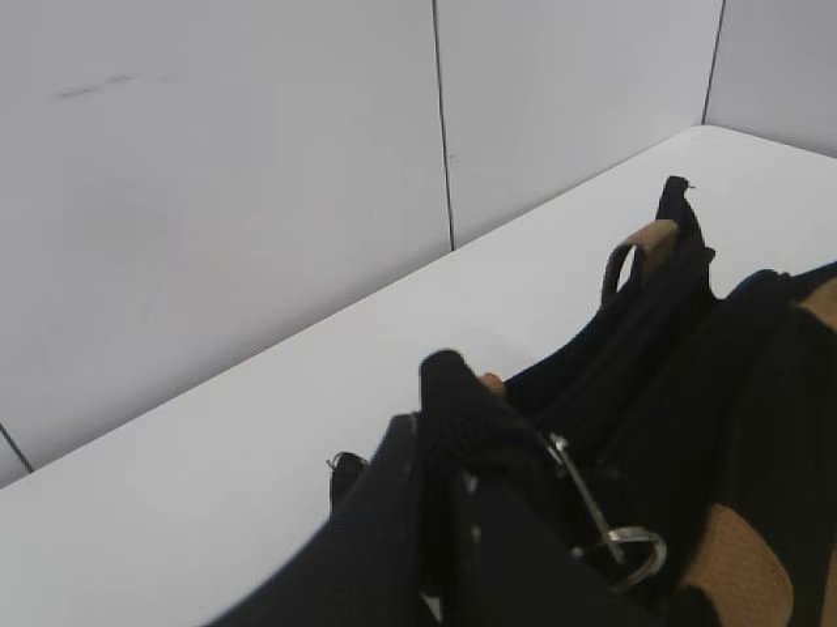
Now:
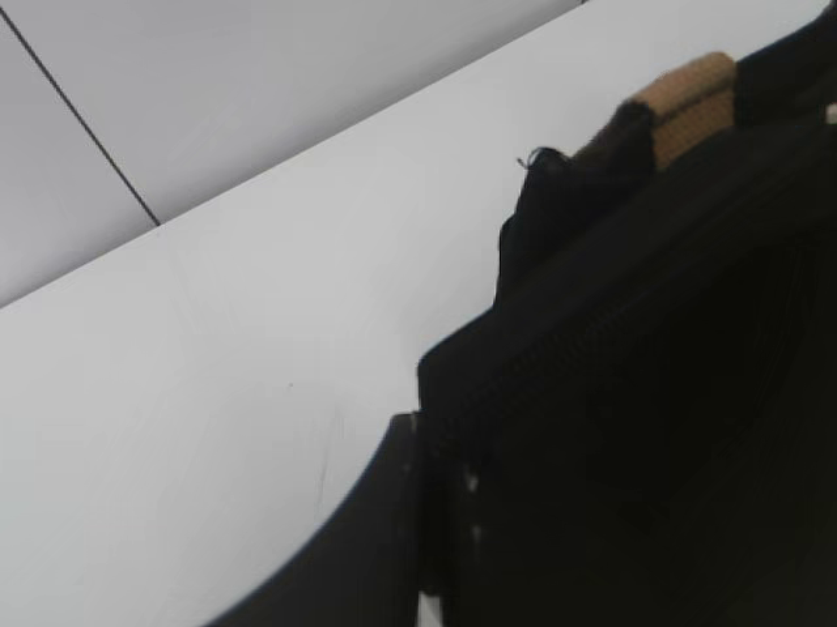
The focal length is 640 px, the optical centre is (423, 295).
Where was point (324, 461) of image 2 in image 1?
out of view
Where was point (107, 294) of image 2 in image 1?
out of view
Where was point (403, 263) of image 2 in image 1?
[257, 499]
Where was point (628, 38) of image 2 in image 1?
[461, 279]
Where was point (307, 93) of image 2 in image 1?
[168, 332]
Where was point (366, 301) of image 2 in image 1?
[217, 544]
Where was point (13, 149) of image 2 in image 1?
out of view
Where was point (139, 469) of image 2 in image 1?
out of view
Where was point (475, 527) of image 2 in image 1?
on the gripper
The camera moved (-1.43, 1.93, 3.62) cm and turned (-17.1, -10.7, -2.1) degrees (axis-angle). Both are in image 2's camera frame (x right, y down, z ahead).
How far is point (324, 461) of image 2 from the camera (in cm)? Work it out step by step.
Same point in image 1: out of view, so can't triangulate
Estimated depth ~ 33.1 cm
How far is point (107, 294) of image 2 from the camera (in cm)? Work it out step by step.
Same point in image 1: out of view, so can't triangulate
Estimated depth ~ 43.8 cm
